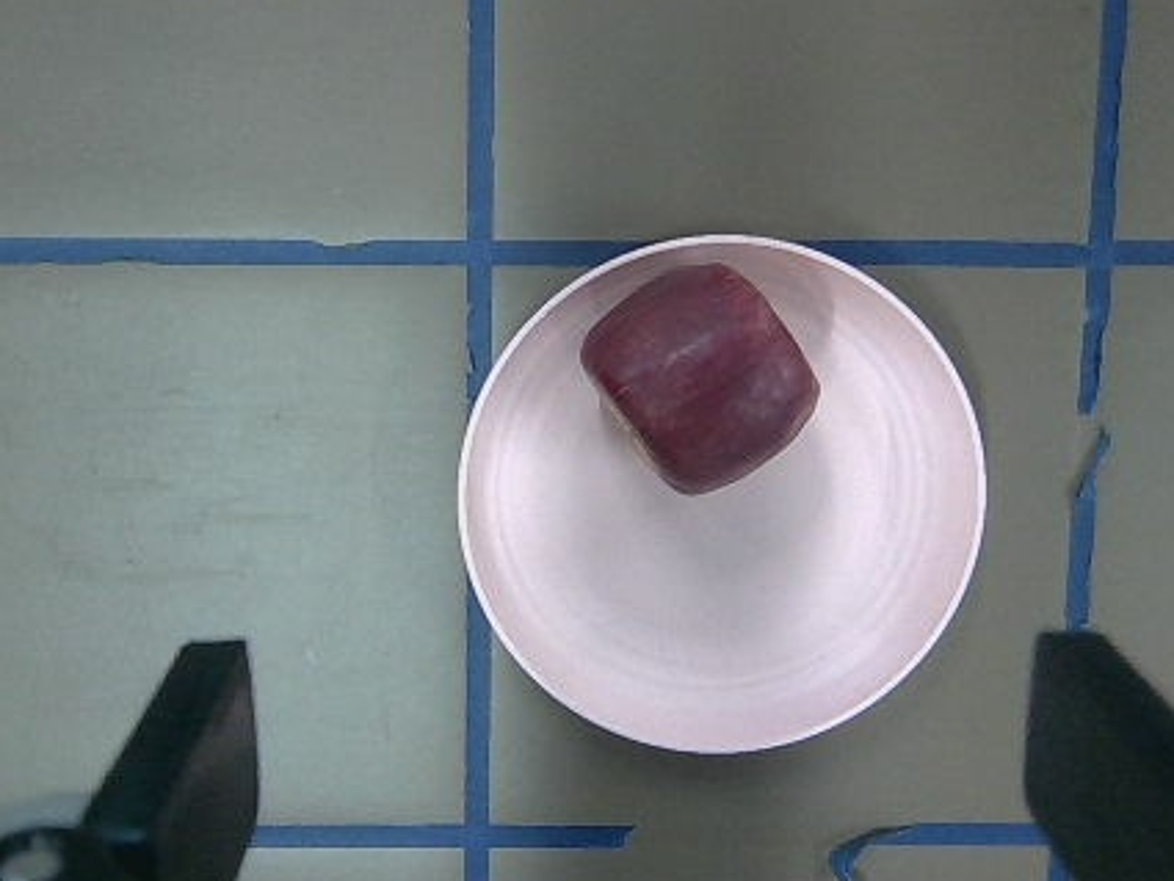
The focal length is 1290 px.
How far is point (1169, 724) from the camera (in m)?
0.12
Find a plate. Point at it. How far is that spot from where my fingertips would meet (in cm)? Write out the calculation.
Where the fingertips would meet: at (637, 673), depth: about 15.9 cm
Plate: at (727, 620), depth: about 51.1 cm
Ahead = object depth - fingertip depth = 51.1 - 15.9 = 35.2 cm
Right of the fingertips: about 6.1 cm
Down from the fingertips: about 6.4 cm
Distance = sqrt(ahead^2 + right^2 + down^2) = sqrt(35.2^2 + 6.1^2 + 6.4^2) = 36.3 cm
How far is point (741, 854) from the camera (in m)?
0.53
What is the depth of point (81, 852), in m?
0.10
